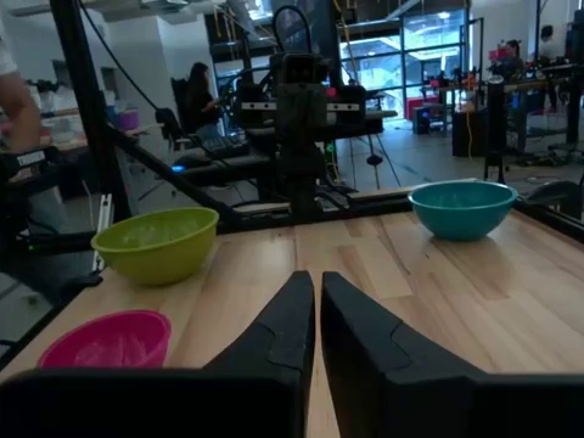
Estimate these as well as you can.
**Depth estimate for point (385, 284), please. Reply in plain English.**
Looking through the camera, point (385, 284) is about 51 centimetres away.

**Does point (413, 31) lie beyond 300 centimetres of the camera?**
yes

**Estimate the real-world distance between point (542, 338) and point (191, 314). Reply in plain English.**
Measured in 3D, the distance from point (542, 338) to point (191, 314) is 38 centimetres.

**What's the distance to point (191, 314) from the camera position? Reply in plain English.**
Point (191, 314) appears at a camera distance of 49 centimetres.

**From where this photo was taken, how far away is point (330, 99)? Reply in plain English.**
Point (330, 99) lies at roughly 59 centimetres from the camera.

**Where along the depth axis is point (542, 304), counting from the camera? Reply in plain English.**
Point (542, 304) appears at a camera distance of 42 centimetres.

